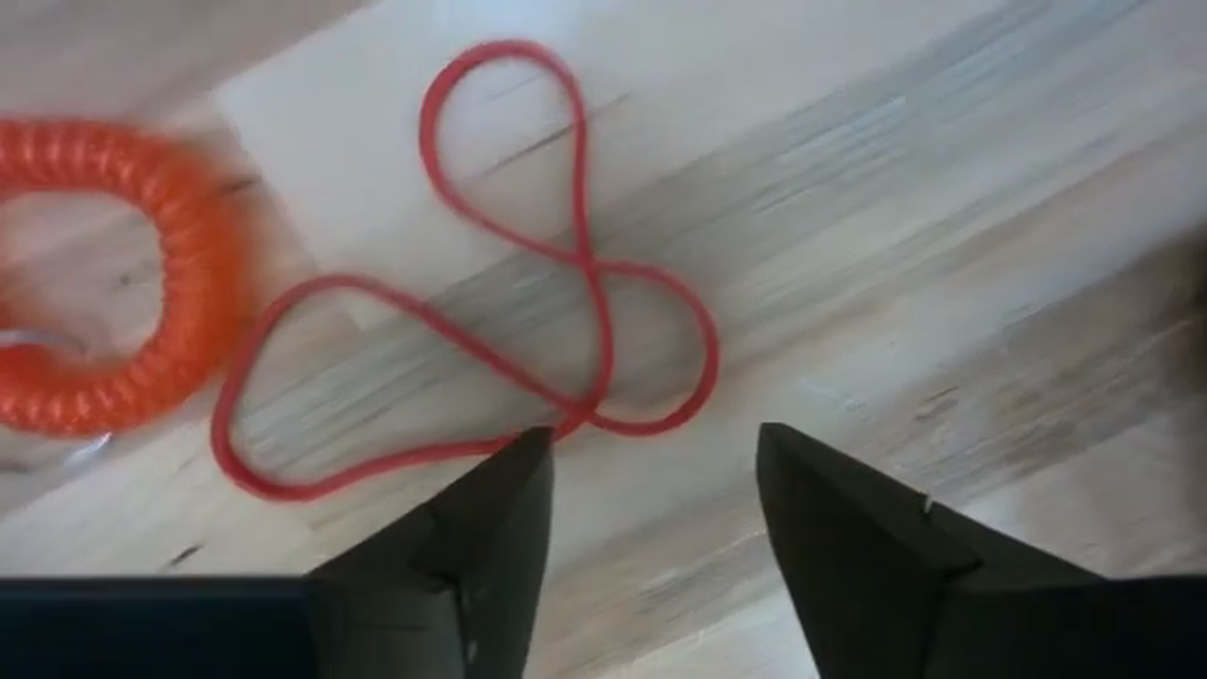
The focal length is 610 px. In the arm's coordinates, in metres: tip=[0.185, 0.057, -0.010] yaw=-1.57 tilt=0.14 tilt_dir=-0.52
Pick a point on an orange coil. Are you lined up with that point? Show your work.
Orange coil: pixel (65, 398)
Where the gripper would land: (658, 438)
Gap right in the image ≈ -0.099 m
Gap up in the image ≈ 0.013 m
Image right, in the arm's axes = (cos(yaw), sin(yaw)) = (cos(-1.57), sin(-1.57)) = (0.001, -1.000)
Image up, in the arm's axes = (-sin(yaw), cos(yaw)) = (1.000, 0.001)
Move = gap right · image right + gap up · image up = -0.099 · (0.001, -1.000) + 0.013 · (1.000, 0.001) = (0.013, 0.099) m
Goal = tip + move = (0.185, 0.057) + (0.013, 0.099) = (0.198, 0.156) m
Distance to move = √(0.013² + 0.099²) = 0.100 m
Lined up (within 0.02 m)? 0.100 ≥ 0.02, so no
